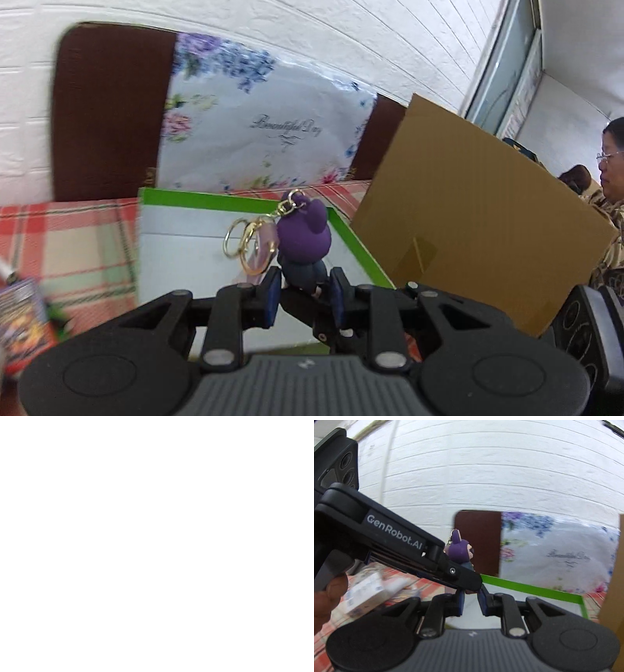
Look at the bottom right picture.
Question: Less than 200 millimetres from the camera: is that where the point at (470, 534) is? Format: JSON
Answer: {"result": false}

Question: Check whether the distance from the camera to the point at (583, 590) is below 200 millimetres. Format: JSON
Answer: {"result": false}

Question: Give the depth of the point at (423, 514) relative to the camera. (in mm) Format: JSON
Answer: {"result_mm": 527}

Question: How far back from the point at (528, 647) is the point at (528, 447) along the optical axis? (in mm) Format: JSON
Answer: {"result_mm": 354}

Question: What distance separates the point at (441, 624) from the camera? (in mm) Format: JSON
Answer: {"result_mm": 63}

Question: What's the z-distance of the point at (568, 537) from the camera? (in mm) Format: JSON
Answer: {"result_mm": 392}

